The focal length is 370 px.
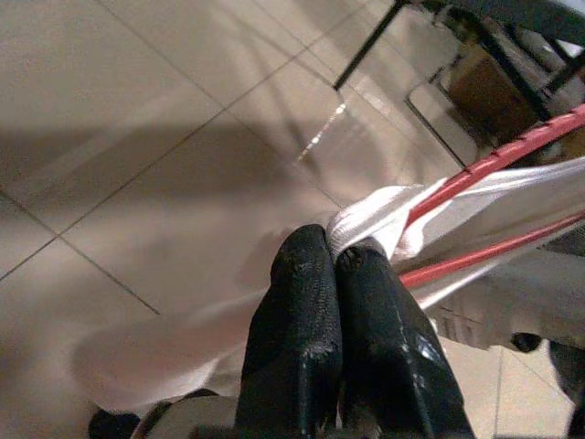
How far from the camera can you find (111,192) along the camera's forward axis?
32.21 inches

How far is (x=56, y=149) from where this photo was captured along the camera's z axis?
818 mm

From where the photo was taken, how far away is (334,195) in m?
1.10

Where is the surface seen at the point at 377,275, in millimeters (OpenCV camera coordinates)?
(15, 11, 70)

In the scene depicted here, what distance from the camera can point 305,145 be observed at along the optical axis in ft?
3.73

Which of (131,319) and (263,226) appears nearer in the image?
(131,319)

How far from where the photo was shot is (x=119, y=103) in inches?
35.45

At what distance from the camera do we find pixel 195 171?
91.1 centimetres

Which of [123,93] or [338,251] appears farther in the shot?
[123,93]

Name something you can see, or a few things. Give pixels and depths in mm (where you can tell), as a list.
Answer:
- red hanger bar (494, 160)
- white garment (376, 214): 90 mm

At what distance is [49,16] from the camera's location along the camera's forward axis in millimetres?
914

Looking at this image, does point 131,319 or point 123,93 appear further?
point 123,93

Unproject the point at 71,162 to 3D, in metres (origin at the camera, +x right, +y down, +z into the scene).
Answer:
(-0.497, -0.126, 0.818)

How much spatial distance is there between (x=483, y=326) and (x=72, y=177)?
82.9 centimetres

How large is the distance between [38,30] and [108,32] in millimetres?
152

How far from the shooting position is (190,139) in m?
0.94

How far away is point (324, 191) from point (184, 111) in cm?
44.1

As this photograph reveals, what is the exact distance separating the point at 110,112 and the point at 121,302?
464 mm
